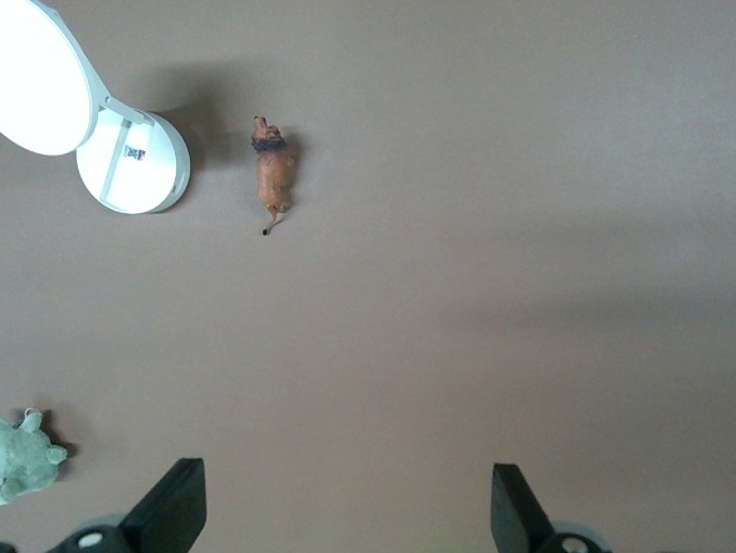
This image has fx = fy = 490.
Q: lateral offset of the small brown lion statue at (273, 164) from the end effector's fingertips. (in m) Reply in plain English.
To be in line with the small brown lion statue at (273, 164), the fingertips should slide 0.104 metres to the left.

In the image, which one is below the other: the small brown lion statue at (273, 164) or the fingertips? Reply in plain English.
The fingertips appear below the small brown lion statue at (273, 164) in the image.

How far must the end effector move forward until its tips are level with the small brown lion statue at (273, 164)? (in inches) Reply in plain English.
Measured along the approach axis, the fingertips are short of the small brown lion statue at (273, 164) by 14.7 inches.

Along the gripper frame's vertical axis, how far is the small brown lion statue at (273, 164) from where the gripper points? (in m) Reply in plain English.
The up/down move of the end effector in its own frame that lines it up with the small brown lion statue at (273, 164) is 0.183 metres up.

